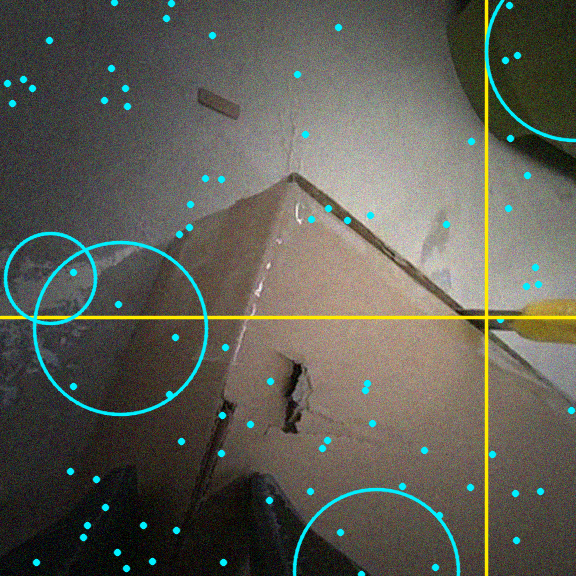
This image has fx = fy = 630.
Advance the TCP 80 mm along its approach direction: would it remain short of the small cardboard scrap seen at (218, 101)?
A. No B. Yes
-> B
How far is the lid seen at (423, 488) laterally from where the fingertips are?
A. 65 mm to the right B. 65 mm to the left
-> A
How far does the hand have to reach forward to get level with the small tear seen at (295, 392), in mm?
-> 20 mm.
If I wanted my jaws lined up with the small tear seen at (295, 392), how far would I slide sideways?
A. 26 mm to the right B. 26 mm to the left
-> A
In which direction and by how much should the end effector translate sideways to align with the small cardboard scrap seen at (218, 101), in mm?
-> 7 mm to the right.
